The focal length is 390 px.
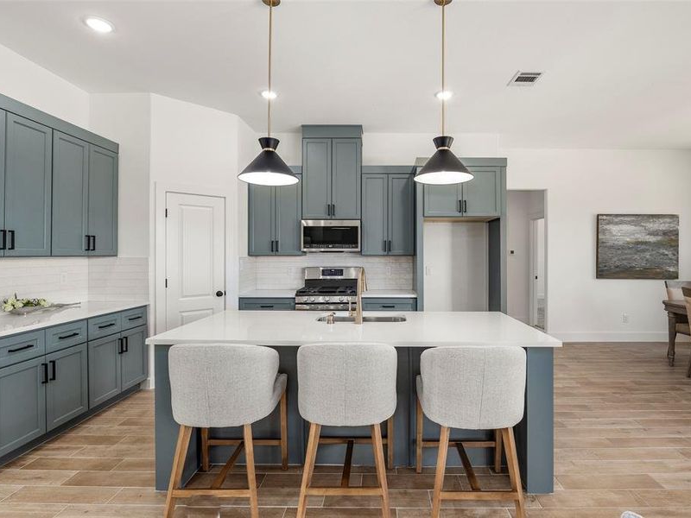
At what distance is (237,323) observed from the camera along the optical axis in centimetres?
253

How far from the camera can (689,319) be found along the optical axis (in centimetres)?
408

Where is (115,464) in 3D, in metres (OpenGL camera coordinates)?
(-1.46, -1.30, -2.52)

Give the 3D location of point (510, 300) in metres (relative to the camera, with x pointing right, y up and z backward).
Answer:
(3.11, -0.77, -7.34)

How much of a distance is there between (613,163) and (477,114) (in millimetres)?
2922

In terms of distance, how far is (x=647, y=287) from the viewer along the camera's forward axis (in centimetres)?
576

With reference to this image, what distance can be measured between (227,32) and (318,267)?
2867 mm

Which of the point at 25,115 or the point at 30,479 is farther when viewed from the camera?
the point at 25,115

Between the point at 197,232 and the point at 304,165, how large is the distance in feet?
4.85

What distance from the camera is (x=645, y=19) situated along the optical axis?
259 cm

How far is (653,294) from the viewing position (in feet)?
18.9

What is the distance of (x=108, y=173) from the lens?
12.5 feet

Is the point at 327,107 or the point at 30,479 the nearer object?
the point at 30,479

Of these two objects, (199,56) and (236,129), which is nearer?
(199,56)

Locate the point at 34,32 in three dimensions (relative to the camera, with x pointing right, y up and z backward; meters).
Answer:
(-2.24, 1.64, -2.88)

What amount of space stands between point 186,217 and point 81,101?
145 cm

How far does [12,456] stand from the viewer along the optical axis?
2.56m

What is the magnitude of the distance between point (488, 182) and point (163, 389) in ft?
12.3

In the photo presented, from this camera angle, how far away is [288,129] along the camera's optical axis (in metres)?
4.96

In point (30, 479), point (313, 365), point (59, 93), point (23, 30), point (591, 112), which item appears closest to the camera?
point (313, 365)

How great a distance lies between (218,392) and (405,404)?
112 cm

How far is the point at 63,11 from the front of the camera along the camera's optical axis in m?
2.63

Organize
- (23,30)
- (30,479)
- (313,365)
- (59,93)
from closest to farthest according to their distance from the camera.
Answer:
1. (313,365)
2. (30,479)
3. (23,30)
4. (59,93)
